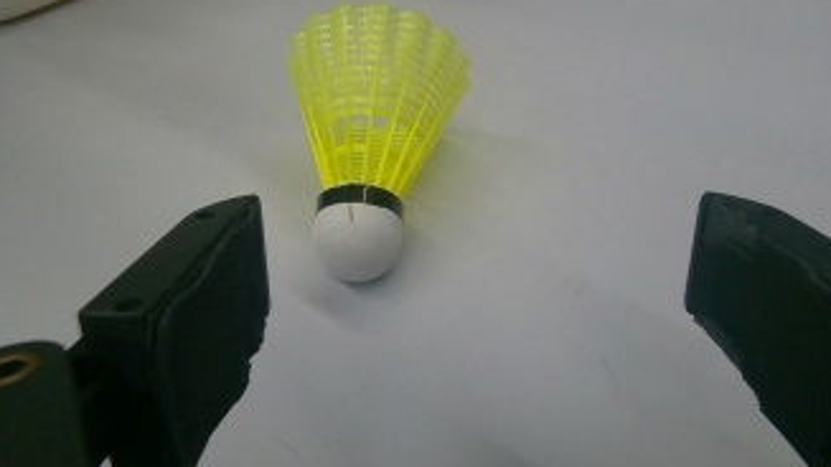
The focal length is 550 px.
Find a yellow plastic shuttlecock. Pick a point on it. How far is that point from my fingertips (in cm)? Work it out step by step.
Where the fingertips would meet: at (475, 219), depth ~ 11.2 cm
Yellow plastic shuttlecock: at (377, 64), depth ~ 17.4 cm
Ahead = object depth - fingertip depth = 17.4 - 11.2 = 6.2 cm
Right of the fingertips ~ -2.6 cm
Down from the fingertips ~ -4.5 cm
Straight-line distance = sqrt(ahead**2 + right**2 + down**2) = sqrt(6.2**2 + (-2.6)**2 + (-4.5)**2) = 8.1 cm
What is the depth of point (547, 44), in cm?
27.0
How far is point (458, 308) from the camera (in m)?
0.162
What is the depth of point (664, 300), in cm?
16.0
